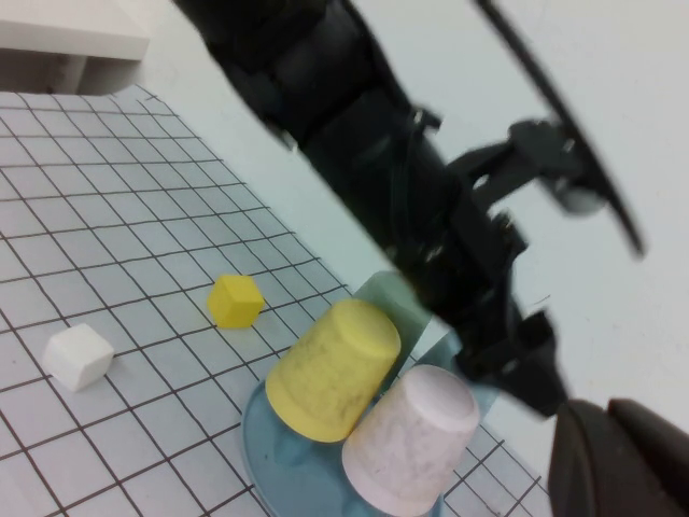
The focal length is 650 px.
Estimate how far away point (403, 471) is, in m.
0.369
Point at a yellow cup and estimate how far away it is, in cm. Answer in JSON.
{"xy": [331, 369], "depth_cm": 38.4}
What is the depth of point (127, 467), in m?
0.398
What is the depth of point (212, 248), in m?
0.612
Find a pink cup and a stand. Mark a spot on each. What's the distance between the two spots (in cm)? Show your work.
Pink cup: at (415, 439), depth ~ 36.1 cm
Stand: at (266, 434), depth ~ 46.3 cm
Offset in the image plane ~ 9.6 cm
Depth offset = 46.3 - 36.1 = 10.2 cm
Total distance = sqrt(offset in the image plane**2 + depth offset**2) = sqrt(9.6**2 + 10.2**2) = 14.0 cm
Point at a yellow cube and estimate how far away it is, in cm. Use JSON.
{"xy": [235, 301], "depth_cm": 51.7}
